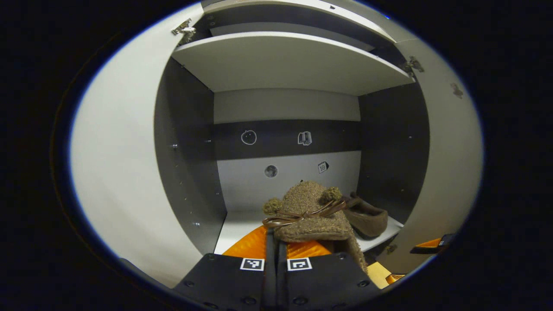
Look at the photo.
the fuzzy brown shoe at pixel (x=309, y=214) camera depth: 111 mm.
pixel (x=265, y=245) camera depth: 88 mm.
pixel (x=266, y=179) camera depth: 415 mm.
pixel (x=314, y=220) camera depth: 101 mm.
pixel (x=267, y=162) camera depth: 407 mm.
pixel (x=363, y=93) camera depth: 358 mm.
